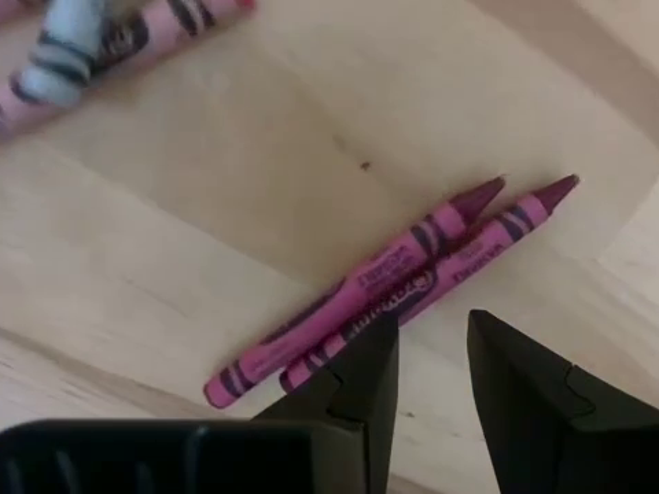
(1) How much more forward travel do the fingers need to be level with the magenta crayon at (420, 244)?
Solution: 6 millimetres
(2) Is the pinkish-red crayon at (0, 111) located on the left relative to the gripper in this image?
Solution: yes
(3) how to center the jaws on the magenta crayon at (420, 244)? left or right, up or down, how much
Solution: 4 millimetres left; 19 millimetres up
